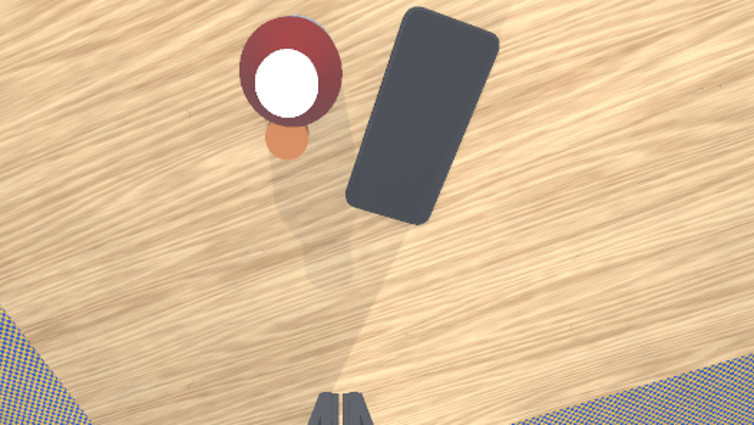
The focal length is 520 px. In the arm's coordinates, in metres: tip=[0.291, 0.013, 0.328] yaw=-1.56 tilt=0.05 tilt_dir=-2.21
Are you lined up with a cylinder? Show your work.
Cylinder: pixel (287, 141)
Going straight down, the gripper lands at: (325, 161)
Offset right in the picture ≈ -0.028 m
Offset up in the picture ≈ 0.021 m
Picture right, in the arm's axes = (cos(yaw), sin(yaw)) = (cos(-1.56), sin(-1.56)) = (0.011, -1.000)
Picture up, in the arm's axes = (-sin(yaw), cos(yaw)) = (1.000, 0.011)
Move = offset right * picture right + offset up * picture up = -0.028 * (0.011, -1.000) + 0.021 * (1.000, 0.011) = (0.021, 0.028) m
Goal = tip + move = (0.291, 0.013) + (0.021, 0.028) = (0.312, 0.041) m
Distance to move = sqrt(0.021^2 + 0.028^2) = 0.035 m
Lined up (within 0.02 m)? 0.035 >= 0.02, so no
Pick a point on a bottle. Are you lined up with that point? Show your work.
Bottle: pixel (291, 71)
Going straight down, the gripper lands at: (325, 161)
Offset right in the picture ≈ -0.017 m
Offset up in the picture ≈ 0.082 m
Picture right, in the arm's axes = (cos(yaw), sin(yaw)) = (cos(-1.56), sin(-1.56)) = (0.011, -1.000)
Picture up, in the arm's axes = (-sin(yaw), cos(yaw)) = (1.000, 0.011)
Move = offset right * picture right + offset up * picture up = -0.017 * (0.011, -1.000) + 0.082 * (1.000, 0.011) = (0.082, 0.018) m
Goal = tip + move = (0.291, 0.013) + (0.082, 0.018) = (0.373, 0.031) m
Distance to move = sqrt(0.082^2 + 0.018^2) = 0.084 m
Lined up (within 0.02 m)? 0.084 >= 0.02, so no
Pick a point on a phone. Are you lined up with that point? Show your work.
Phone: pixel (420, 115)
Going straight down, the gripper lands at: (325, 161)
Offset right in the picture ≈ 0.073 m
Offset up in the picture ≈ 0.036 m
Picture right, in the arm's axes = (cos(yaw), sin(yaw)) = (cos(-1.56), sin(-1.56)) = (0.011, -1.000)
Picture up, in the arm's axes = (-sin(yaw), cos(yaw)) = (1.000, 0.011)
Move = offset right * picture right + offset up * picture up = 0.073 * (0.011, -1.000) + 0.036 * (1.000, 0.011) = (0.037, -0.073) m
Goal = tip + move = (0.291, 0.013) + (0.037, -0.073) = (0.328, -0.060) m
Distance to move = sqrt(0.037^2 + (-0.073)^2) = 0.082 m
Lined up (within 0.02 m)? 0.082 >= 0.02, so no
